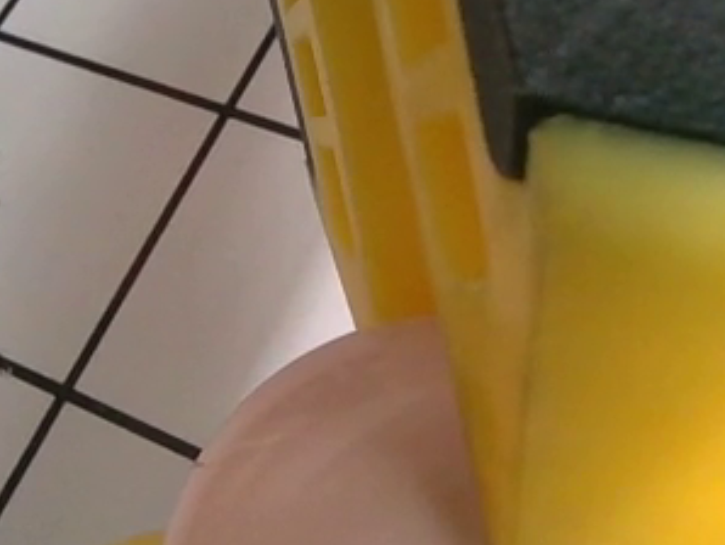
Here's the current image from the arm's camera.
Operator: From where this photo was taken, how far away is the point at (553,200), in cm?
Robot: The point at (553,200) sits about 4 cm away.
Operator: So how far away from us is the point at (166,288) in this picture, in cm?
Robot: Roughly 29 cm.
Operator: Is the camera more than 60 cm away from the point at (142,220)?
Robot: no
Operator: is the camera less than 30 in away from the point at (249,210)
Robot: yes
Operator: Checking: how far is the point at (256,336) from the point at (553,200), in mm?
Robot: Straight line: 239 mm.
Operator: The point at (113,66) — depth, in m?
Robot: Approximately 0.33 m.
